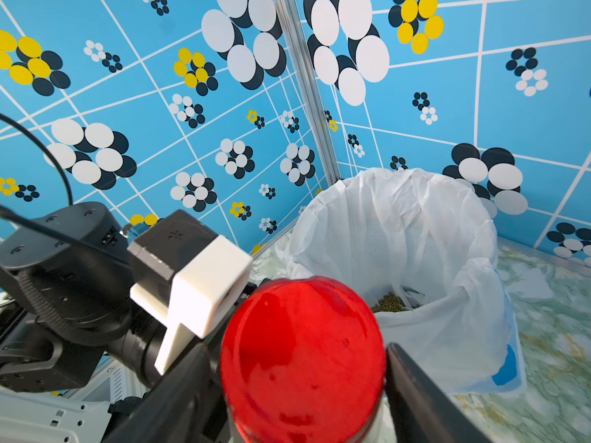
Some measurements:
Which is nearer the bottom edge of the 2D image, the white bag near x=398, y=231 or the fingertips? the fingertips
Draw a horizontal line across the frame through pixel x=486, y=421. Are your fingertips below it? no
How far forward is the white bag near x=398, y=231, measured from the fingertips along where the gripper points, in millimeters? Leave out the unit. 305
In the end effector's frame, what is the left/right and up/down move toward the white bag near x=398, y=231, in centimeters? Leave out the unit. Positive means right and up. [18.0, -12.1]
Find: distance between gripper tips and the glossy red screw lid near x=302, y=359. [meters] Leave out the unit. 0.014
